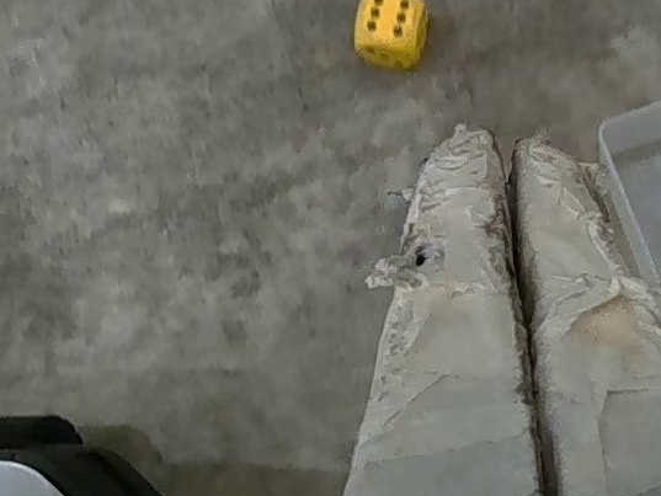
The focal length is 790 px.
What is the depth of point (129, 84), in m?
0.683
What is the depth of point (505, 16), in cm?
67.3
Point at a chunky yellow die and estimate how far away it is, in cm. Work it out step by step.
Position in the image: (392, 10)
Edges: (356, 20), (425, 33)
Size in the image = √((425 − 356)² + (33 − 20)²) = 70 px
Physical size ≈ 5.6 cm
Depth = focal length × physical size / size in the image = 790 × 5.6 / 70 = 63.2 cm
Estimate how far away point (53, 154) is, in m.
0.675
